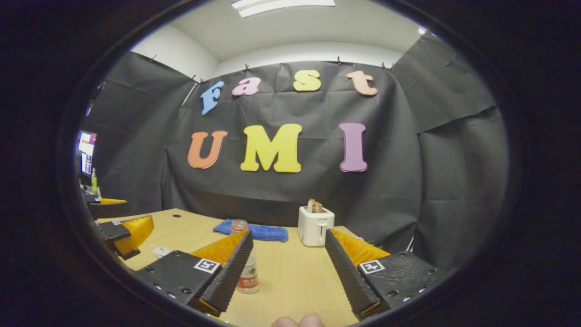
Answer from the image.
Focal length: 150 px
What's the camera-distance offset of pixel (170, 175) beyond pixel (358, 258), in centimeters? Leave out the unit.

77.2

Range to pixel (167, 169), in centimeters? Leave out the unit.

84.3

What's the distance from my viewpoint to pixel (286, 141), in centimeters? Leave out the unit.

76.8

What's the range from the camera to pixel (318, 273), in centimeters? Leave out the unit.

30.6

